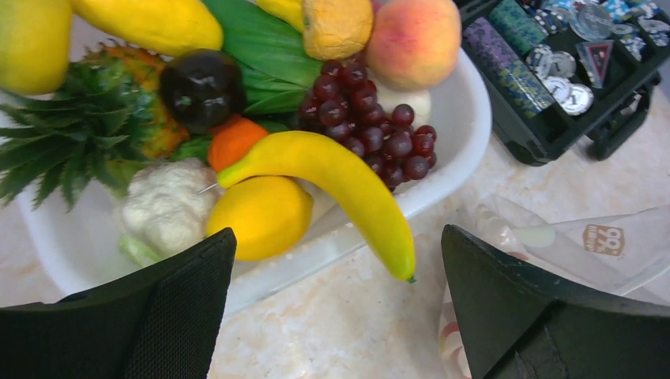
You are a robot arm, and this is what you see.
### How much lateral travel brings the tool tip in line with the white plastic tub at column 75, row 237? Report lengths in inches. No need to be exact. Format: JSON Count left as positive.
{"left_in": 7}

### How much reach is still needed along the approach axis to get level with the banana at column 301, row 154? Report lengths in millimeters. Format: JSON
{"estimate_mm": 98}

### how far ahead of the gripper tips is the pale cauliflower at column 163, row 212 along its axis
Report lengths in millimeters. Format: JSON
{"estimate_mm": 73}

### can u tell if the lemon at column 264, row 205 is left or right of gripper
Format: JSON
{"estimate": "left"}

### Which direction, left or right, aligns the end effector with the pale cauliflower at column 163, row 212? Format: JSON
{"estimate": "left"}

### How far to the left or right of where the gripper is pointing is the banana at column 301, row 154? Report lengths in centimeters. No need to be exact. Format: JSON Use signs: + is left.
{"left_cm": 3}

